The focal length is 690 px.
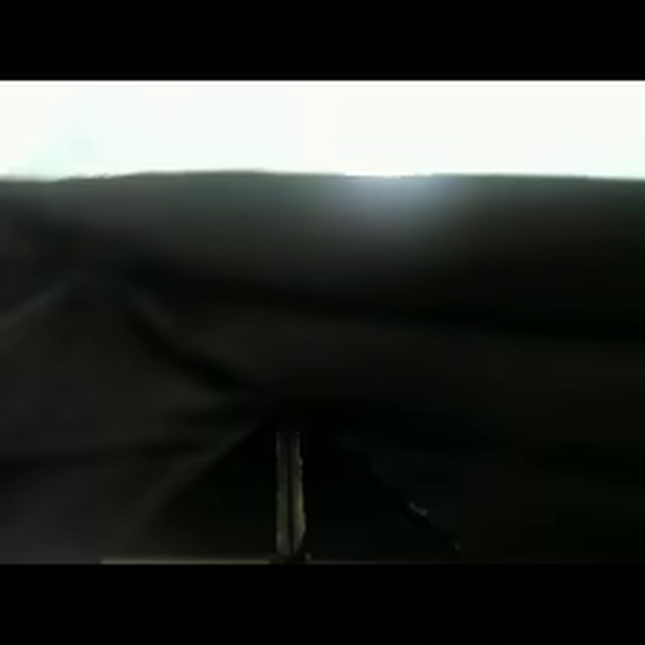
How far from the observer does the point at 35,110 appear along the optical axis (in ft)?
0.590
